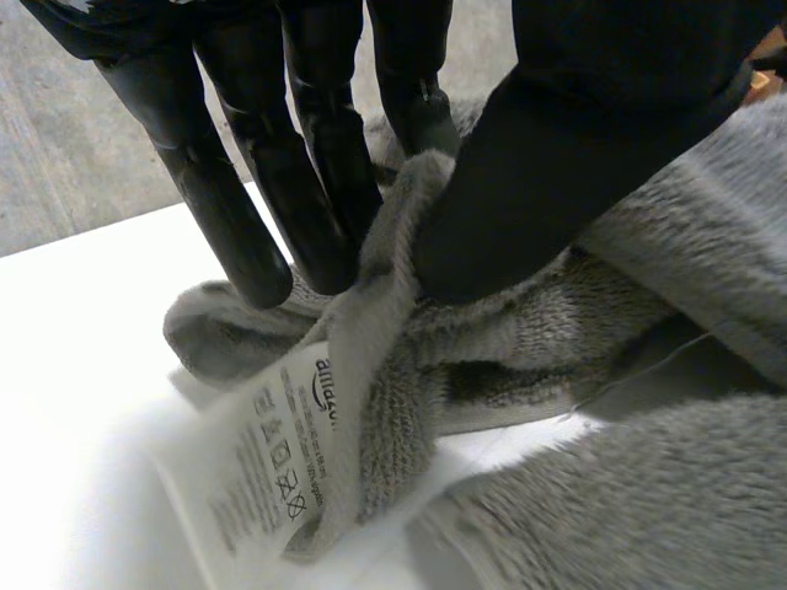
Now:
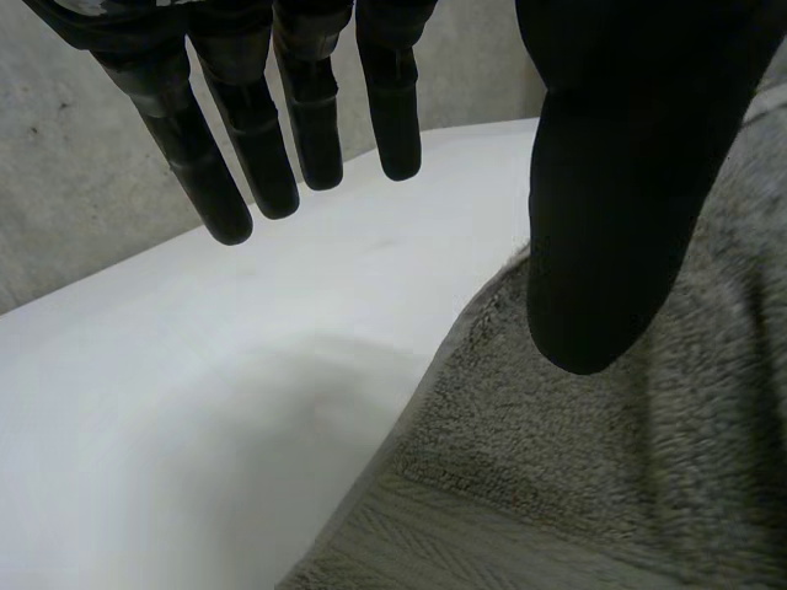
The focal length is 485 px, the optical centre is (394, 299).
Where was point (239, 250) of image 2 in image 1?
hidden
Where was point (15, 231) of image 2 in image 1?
[82, 163]
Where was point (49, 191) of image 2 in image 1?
[117, 130]
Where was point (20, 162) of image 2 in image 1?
[95, 100]
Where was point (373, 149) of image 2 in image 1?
hidden
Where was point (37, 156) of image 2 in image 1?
[110, 96]
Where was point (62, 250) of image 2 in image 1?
[120, 187]
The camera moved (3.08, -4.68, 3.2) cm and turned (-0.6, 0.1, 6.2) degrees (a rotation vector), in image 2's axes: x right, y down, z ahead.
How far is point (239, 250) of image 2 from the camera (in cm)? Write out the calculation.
Same point in image 1: hidden, so can't triangulate
Depth by eye ≈ 46.0 cm
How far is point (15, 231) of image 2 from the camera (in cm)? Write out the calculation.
Same point in image 1: (82, 163)
Lens distortion: small
Without the rotation = (82, 163) rotated by (0.6, -0.1, -6.2) degrees = (67, 192)
Parallax in x = 67 - 15 = 52 px
Pixels from centre = 67 - 394 = -327 px
Depth = (focal length × move right - pixels from centre × move ahead) / parallax = (485 × 3.08 - (-327) × 3.2) / 52 = (1493.8 - (-1046.4)) / 52 = 2540.2 / 52 = 48.8 cm
